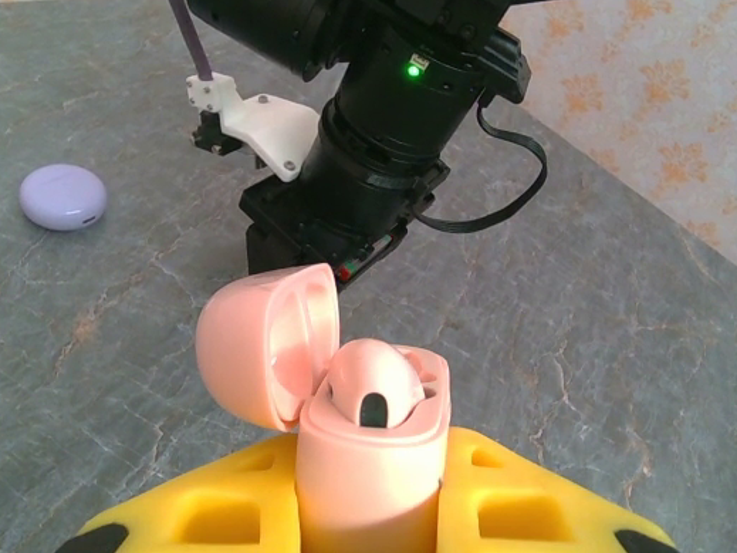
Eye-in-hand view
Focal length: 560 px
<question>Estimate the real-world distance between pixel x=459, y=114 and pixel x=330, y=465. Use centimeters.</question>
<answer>approx 19.3 cm</answer>
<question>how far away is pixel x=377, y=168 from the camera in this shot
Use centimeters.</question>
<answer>Depth: 25.1 cm.</answer>
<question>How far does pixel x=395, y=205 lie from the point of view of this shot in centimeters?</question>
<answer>Pixel x=395, y=205 sits about 27.1 cm away.</answer>
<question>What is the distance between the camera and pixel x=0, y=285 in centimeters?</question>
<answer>The camera is 30.6 cm from pixel x=0, y=285.</answer>
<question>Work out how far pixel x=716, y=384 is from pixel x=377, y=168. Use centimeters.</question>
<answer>They're about 36.9 cm apart.</answer>
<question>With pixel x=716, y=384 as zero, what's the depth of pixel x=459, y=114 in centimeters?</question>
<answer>Looks like -22.1 cm.</answer>
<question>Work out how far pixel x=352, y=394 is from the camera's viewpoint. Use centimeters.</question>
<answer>Roughly 7.1 cm.</answer>
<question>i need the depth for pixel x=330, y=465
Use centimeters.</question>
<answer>Its depth is about 6.8 cm.</answer>
